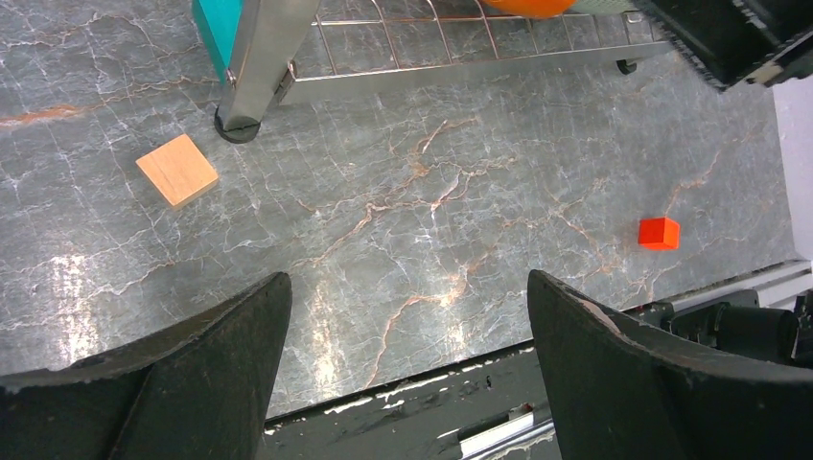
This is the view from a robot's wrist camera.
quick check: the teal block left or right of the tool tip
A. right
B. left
B
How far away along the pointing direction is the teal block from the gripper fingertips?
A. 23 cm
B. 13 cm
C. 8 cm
B
